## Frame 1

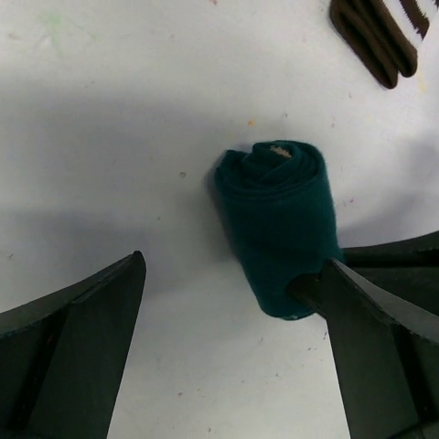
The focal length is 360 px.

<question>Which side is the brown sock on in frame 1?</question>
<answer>Right.</answer>
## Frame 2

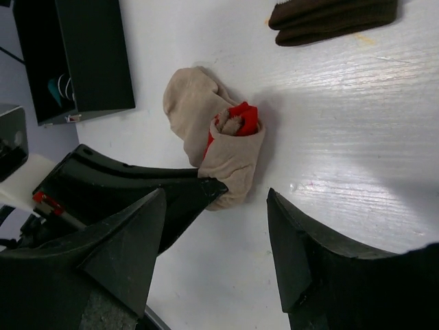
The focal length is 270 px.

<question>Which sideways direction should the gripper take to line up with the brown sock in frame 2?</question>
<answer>Right.</answer>
